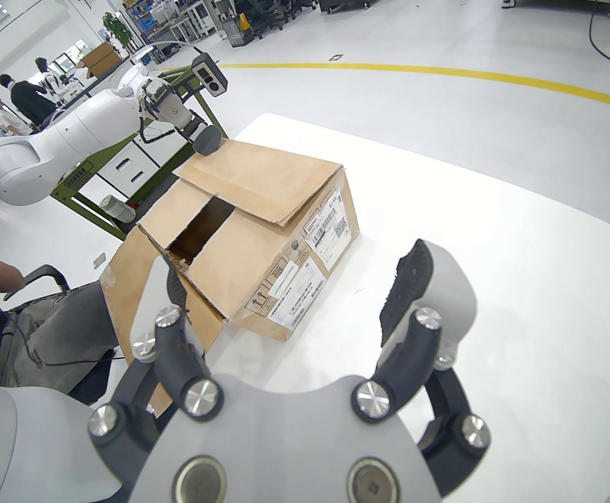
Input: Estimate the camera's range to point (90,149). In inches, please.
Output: Roughly 17.3 inches from the viewpoint.
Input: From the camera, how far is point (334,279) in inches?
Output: I'd estimate 15.5 inches.
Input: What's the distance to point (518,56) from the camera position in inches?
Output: It's 51.8 inches away.
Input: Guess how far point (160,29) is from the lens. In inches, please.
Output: About 177.1 inches.
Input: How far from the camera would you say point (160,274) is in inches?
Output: Estimated at 4.0 inches.
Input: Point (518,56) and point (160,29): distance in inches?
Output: That's roughly 249.4 inches.
